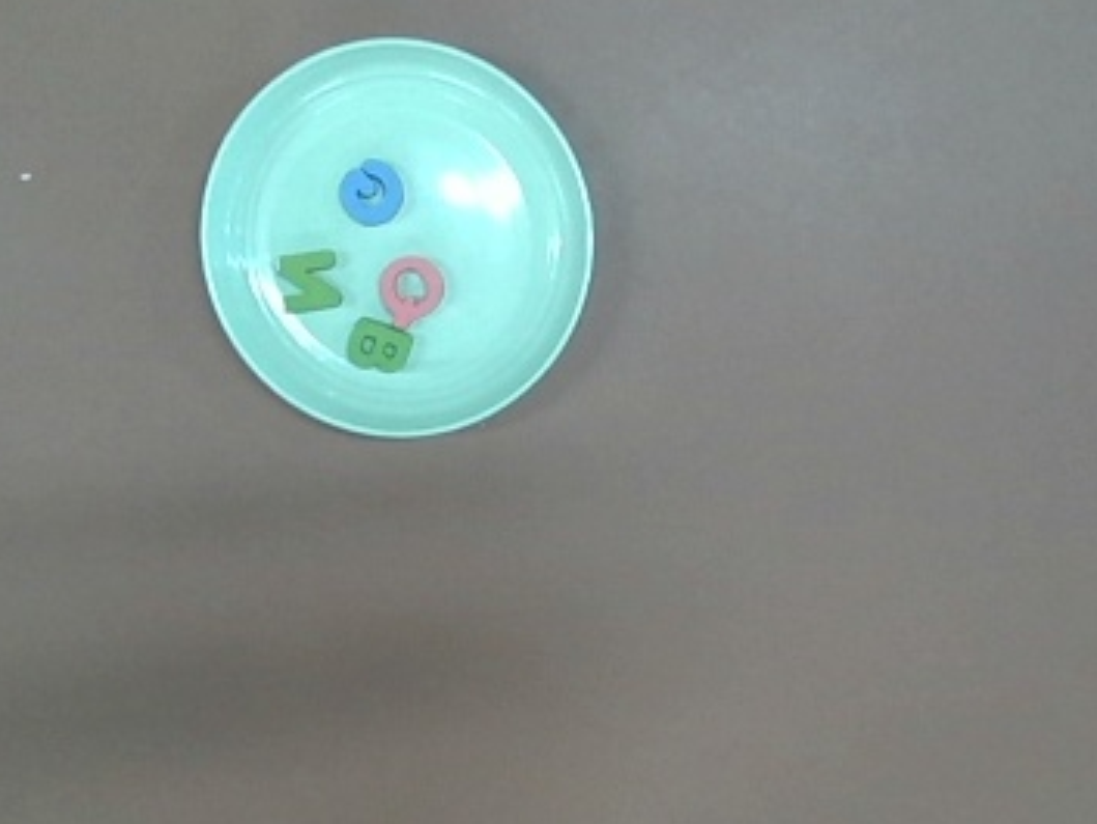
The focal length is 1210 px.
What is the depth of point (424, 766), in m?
0.685
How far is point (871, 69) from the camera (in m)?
0.619
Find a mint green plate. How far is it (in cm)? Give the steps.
Position in the image: (399, 234)
Edges: (397, 41), (397, 436)
Size in pixels = 436 - 41 = 395 px
Real size ≈ 19.9 cm
Depth = focal length * real size / size in pixels = 1210 * 19.9 / 395 = 61.0 cm
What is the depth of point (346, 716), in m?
0.679
